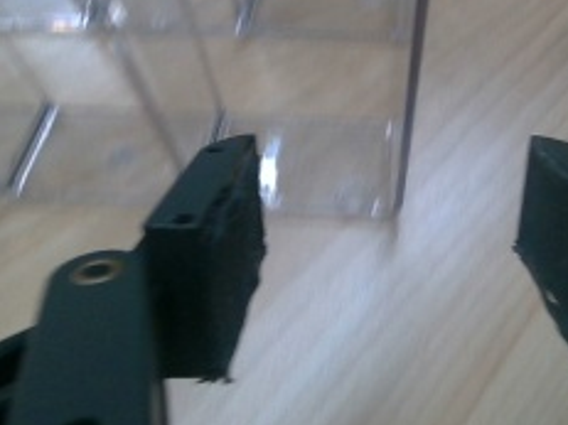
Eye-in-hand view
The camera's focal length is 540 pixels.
- sensor-to-pixel (173, 423) distance (cm): 18.1
- camera proximity pixel (397, 241) vs pixel (224, 251): pixel (224, 251)
- larger camera distance pixel (291, 104) or pixel (406, 377): pixel (291, 104)
- range pixel (224, 251) to pixel (397, 241) (cm): 12.8
